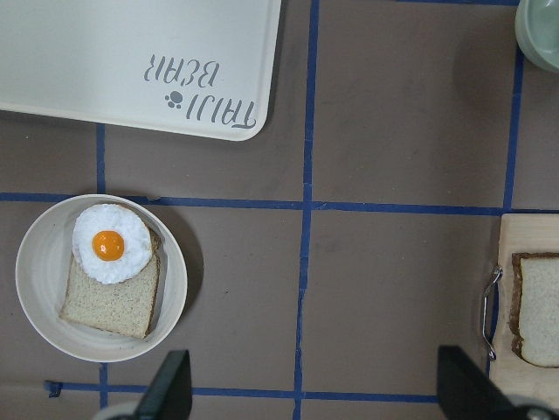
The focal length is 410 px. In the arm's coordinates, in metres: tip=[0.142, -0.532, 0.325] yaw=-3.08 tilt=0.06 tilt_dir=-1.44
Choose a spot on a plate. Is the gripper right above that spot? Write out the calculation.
Plate: at (45, 248)
Where the gripper would land: (293, 244)
Offset right in the picture ≈ -0.293 m
Offset up in the picture ≈ 0.004 m
Picture right, in the arm's axes = (cos(yaw), sin(yaw)) = (cos(-3.08), sin(-3.08)) = (-0.998, -0.062)
Picture up, in the arm's axes = (-sin(yaw), cos(yaw)) = (0.062, -0.998)
Move = offset right × picture right + offset up × picture up = -0.293 × (-0.998, -0.062) + 0.004 × (0.062, -0.998) = (0.293, 0.014) m
New position = tip + move = (0.142, -0.532) + (0.293, 0.014) = (0.435, -0.518) m
Distance to move = √(0.293² + 0.014²) = 0.293 m
Lined up (within 0.02 m)? 0.293 ≥ 0.02, so no
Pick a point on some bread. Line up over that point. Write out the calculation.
Bread: at (534, 310)
Where the gripper would land: (293, 244)
Offset right in the picture ≈ 0.276 m
Offset up in the picture ≈ -0.079 m
Picture right, in the arm's axes = (cos(yaw), sin(yaw)) = (cos(-3.08), sin(-3.08)) = (-0.998, -0.062)
Picture up, in the arm's axes = (-sin(yaw), cos(yaw)) = (0.062, -0.998)
Move = offset right × picture right + offset up × picture up = 0.276 × (-0.998, -0.062) + (-0.079) × (0.062, -0.998) = (-0.280, 0.062) m
New position = tip + move = (0.142, -0.532) + (-0.280, 0.062) = (-0.138, -0.470) m
Distance to move = √((-0.280)² + 0.062²) = 0.287 m
Lined up before the move (within 0.02 m)? 0.287 ≥ 0.02, so no
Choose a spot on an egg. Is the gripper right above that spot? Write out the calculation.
Egg: at (111, 240)
Where the gripper would land: (293, 244)
Offset right in the picture ≈ -0.205 m
Offset up in the picture ≈ 0.015 m
Picture right, in the arm's axes = (cos(yaw), sin(yaw)) = (cos(-3.08), sin(-3.08)) = (-0.998, -0.062)
Picture up, in the arm's axes = (-sin(yaw), cos(yaw)) = (0.062, -0.998)
Move = offset right × picture right + offset up × picture up = -0.205 × (-0.998, -0.062) + 0.015 × (0.062, -0.998) = (0.206, -0.002) m
New position = tip + move = (0.142, -0.532) + (0.206, -0.002) = (0.348, -0.534) m
Distance to move = √(0.206² + (-0.002)²) = 0.206 m
Lined up (within 0.02 m)? 0.206 ≥ 0.02, so no
